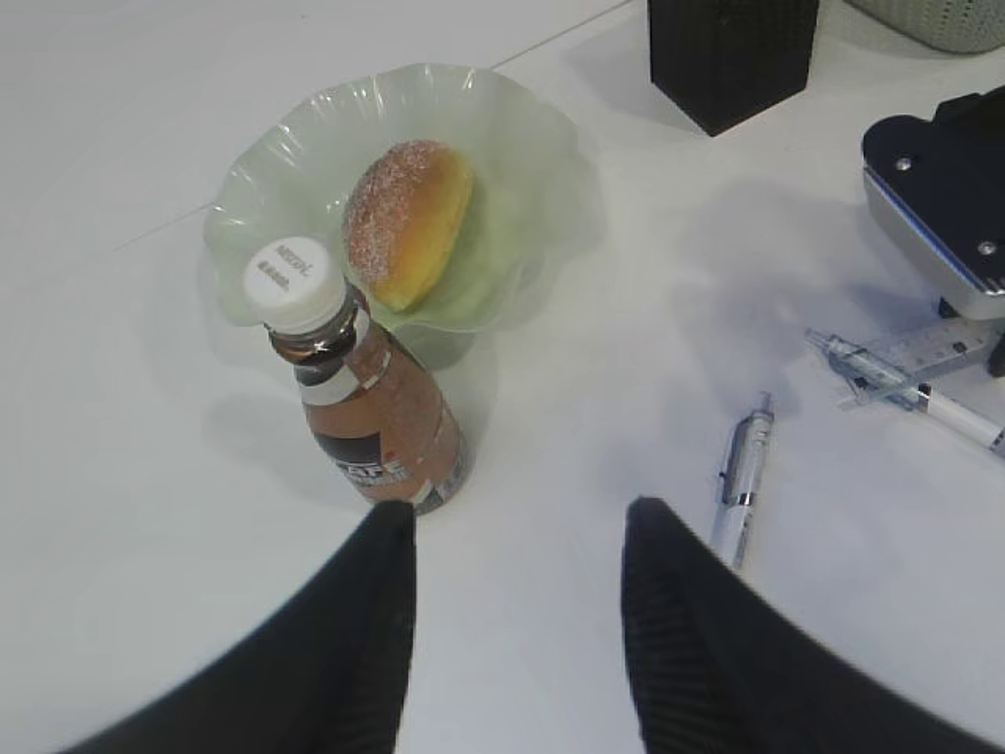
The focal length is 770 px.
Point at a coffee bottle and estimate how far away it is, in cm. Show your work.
Location: (382, 420)
Opposite edges: (306, 414), (396, 340)
Size in pixels = √((396 - 306)² + (414 - 340)²) = 117 px
True size ≈ 4.6 cm
Distance = focal length · true size / size in pixels = 770 · 4.6 / 117 = 30.3 cm
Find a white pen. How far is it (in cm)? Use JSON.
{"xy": [751, 435], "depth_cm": 36.4}
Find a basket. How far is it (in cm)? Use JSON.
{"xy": [947, 24], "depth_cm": 46.7}
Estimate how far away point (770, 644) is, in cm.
7.9
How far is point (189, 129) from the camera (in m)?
0.588
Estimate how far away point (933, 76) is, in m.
0.479
